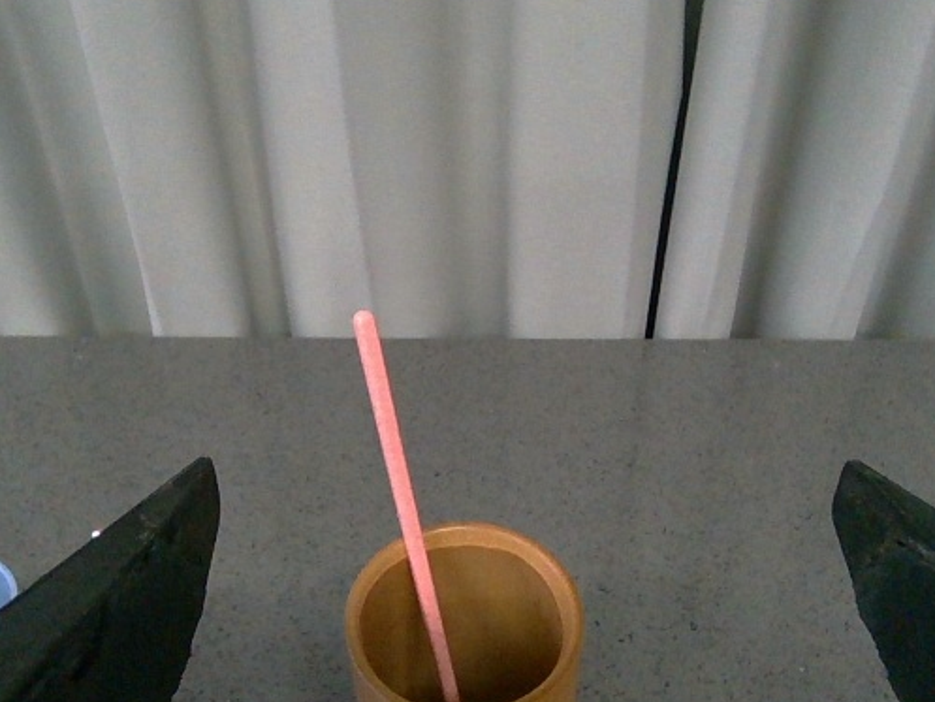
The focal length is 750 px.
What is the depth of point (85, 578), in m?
0.074
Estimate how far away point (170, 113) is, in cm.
56.0
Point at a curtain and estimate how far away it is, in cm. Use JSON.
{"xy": [676, 96], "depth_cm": 56.9}
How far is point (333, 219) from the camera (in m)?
0.594
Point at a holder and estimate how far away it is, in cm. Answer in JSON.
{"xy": [463, 652], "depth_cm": 31.0}
